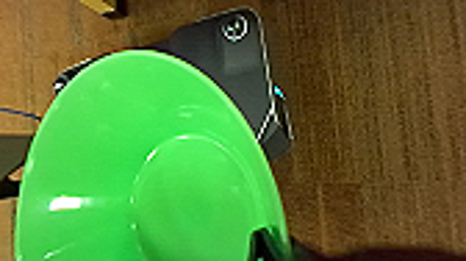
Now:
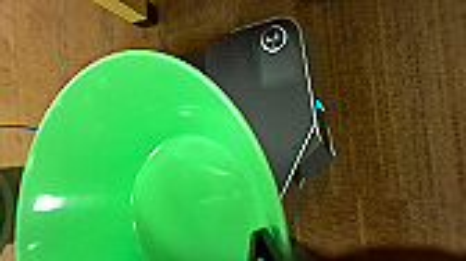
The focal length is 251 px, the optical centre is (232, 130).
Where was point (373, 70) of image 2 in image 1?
[330, 64]
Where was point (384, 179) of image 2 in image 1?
[340, 164]
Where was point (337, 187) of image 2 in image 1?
[299, 173]
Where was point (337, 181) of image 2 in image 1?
[299, 168]
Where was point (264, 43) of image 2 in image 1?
[226, 31]
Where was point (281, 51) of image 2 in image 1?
[242, 40]
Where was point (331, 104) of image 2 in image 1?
[293, 95]
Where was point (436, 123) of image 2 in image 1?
[385, 112]
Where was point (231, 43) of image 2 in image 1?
[197, 31]
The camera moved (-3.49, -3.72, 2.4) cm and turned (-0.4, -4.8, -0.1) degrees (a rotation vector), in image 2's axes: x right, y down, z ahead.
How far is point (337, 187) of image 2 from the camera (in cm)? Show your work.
In image 1: (299, 173)
Lens distortion: small
With the camera's turn undone = (299, 173) rotated by (0.4, 4.8, 0.1) degrees = (322, 172)
Shift in x = 322 - 337 = -15 px
Pixels from centre = 322 - 232 = 90 px
Depth = (focal length * move right - pixels from centre * move ahead) / shift = (251 * (-3.49) - 90 * 2.4) / (-15) = (-875.99 - 216) / (-15) = -1091.99 / (-15) = 72.8 cm
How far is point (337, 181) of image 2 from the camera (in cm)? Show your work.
In image 1: (299, 168)
Lens distortion: small
With the camera's turn undone = (299, 168) rotated by (0.4, 4.8, 0.1) degrees = (322, 167)
Shift in x = 322 - 337 = -15 px
Pixels from centre = 322 - 232 = 90 px
Depth = (focal length * move right - pixels from centre * move ahead) / shift = (251 * (-3.49) - 90 * 2.4) / (-15) = (-875.99 - 216) / (-15) = -1091.99 / (-15) = 72.8 cm
